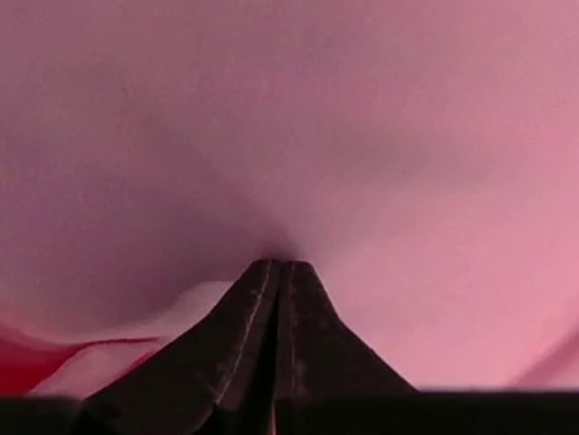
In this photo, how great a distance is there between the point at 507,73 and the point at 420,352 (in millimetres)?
81

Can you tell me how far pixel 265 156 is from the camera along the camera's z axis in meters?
0.139

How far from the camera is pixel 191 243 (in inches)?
5.84

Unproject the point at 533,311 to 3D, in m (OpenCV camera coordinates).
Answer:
(0.066, 0.026, 0.196)

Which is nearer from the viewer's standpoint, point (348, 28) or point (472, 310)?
point (348, 28)

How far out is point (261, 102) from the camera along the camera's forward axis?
0.131m

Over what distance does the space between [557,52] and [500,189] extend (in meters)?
0.034

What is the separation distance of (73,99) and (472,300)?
111 mm

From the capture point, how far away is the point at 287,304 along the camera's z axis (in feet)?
0.377

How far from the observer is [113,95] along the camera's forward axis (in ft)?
0.405

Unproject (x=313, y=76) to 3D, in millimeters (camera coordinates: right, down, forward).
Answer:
(4, -25, 130)

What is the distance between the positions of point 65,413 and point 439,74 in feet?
0.379

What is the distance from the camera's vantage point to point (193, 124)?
0.131 m

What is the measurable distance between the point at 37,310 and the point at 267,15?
0.077 meters

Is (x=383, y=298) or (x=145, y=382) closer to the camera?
(x=145, y=382)

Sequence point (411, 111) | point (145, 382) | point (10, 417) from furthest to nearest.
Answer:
point (411, 111) > point (145, 382) > point (10, 417)

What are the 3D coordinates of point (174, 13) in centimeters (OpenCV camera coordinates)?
(-1.9, -3.3, 11.7)

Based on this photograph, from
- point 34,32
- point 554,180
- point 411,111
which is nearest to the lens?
point 34,32

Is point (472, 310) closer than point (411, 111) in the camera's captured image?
No

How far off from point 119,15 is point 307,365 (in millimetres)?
63

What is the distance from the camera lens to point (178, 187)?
0.456 feet

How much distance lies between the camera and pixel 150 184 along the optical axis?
5.39 inches

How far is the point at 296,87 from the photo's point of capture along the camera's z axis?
0.429 ft
